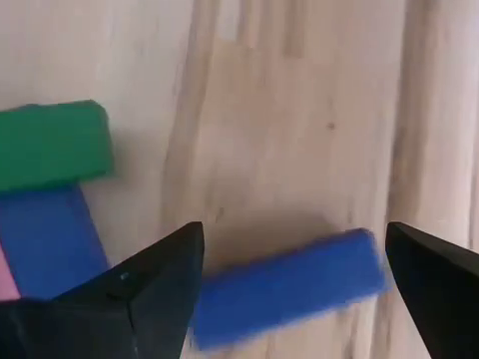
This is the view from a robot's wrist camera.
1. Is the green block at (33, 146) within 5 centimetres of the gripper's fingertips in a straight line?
no
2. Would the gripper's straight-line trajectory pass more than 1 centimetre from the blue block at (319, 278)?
yes
